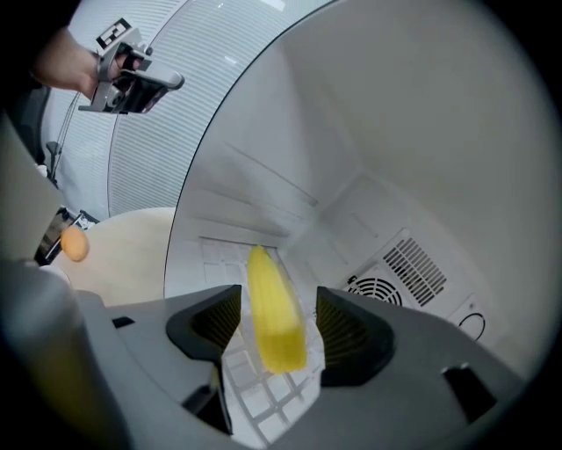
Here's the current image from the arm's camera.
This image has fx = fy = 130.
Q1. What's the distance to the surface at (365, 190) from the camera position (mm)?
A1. 187

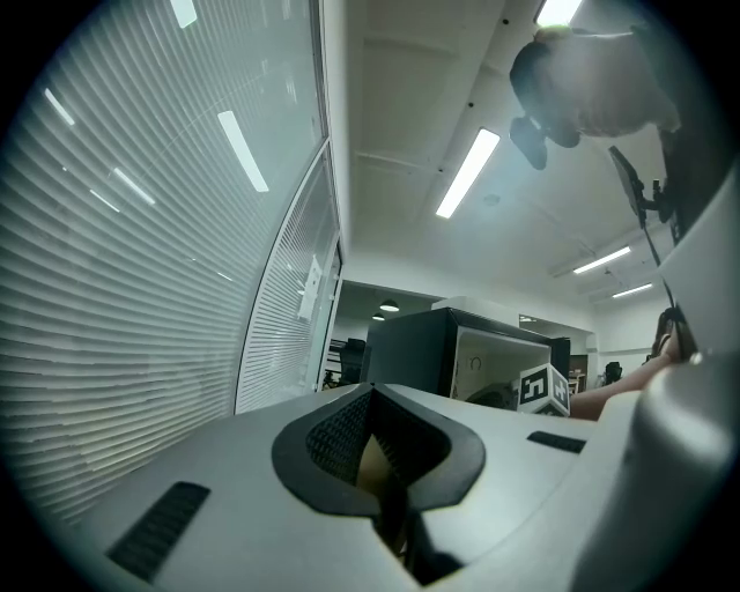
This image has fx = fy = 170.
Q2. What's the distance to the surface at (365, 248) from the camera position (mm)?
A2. 2949

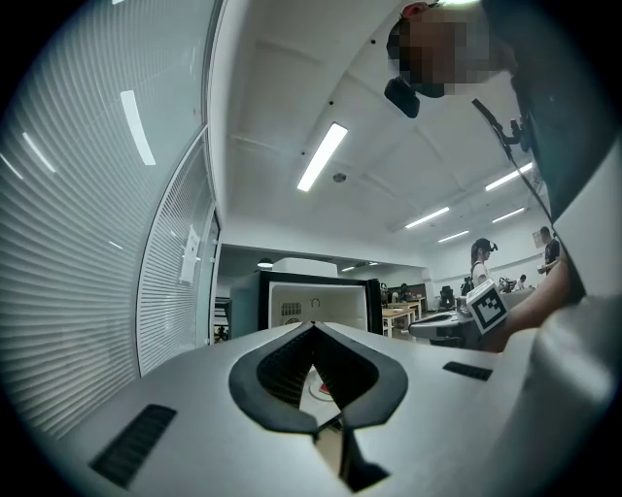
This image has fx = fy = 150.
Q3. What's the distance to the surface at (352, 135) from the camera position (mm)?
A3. 2008

